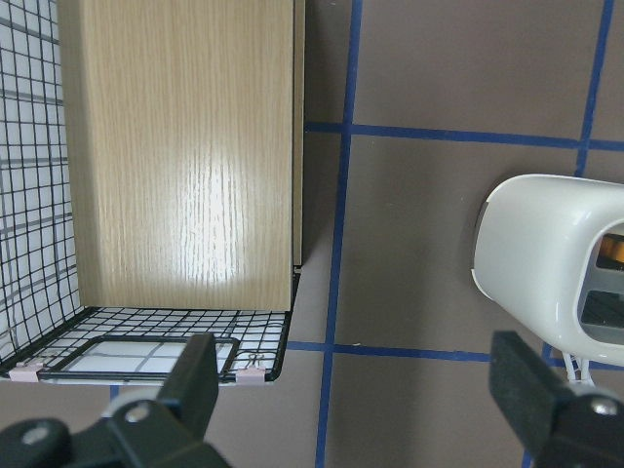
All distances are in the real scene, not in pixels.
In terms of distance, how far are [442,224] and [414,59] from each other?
17.1 centimetres

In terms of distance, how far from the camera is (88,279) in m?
0.412

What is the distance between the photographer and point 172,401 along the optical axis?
0.105 meters

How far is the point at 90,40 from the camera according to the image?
0.377 m

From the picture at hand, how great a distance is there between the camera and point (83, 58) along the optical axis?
1.246 ft

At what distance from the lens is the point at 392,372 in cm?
49.7

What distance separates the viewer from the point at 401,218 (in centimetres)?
47.5

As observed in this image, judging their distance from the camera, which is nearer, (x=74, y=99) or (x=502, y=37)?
(x=74, y=99)

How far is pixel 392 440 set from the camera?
0.505 m

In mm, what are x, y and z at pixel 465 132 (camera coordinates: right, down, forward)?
(154, -104, 464)

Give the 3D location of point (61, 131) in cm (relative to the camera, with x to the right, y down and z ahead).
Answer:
(-23.9, -9.6, 42.2)

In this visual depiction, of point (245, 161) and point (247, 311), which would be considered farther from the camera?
point (247, 311)

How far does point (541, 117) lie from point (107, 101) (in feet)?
1.363

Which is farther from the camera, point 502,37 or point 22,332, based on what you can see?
point 502,37

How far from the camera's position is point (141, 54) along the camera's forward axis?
0.375 meters

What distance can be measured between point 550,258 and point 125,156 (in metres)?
0.352

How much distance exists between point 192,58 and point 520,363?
1.151 ft

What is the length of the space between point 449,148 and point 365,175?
0.092m

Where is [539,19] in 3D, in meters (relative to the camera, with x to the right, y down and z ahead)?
(0.224, -0.214, 0.450)

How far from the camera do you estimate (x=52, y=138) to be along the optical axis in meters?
0.419

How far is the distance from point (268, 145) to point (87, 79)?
0.162 metres
